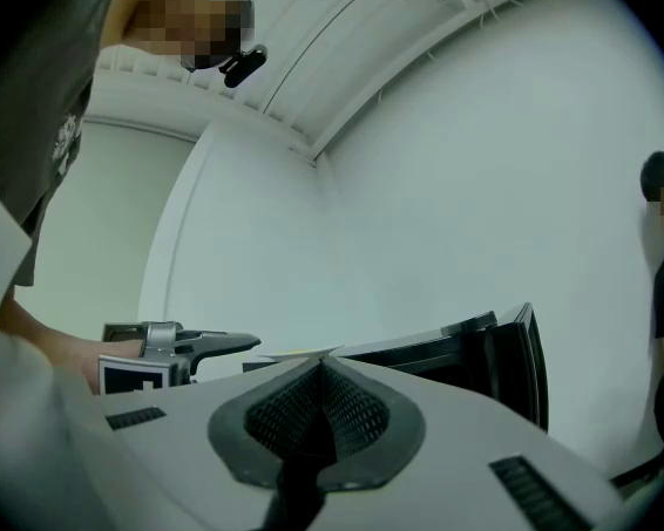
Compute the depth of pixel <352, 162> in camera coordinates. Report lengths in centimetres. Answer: approx. 130.0 centimetres
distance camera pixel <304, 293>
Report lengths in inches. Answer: approx. 35.4 inches
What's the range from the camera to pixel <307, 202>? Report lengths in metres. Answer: approx. 1.260 metres
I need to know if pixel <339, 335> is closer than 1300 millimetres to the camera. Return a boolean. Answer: true
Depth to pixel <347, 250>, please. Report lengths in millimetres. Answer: approx. 1142 millimetres
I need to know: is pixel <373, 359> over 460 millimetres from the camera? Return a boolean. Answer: false
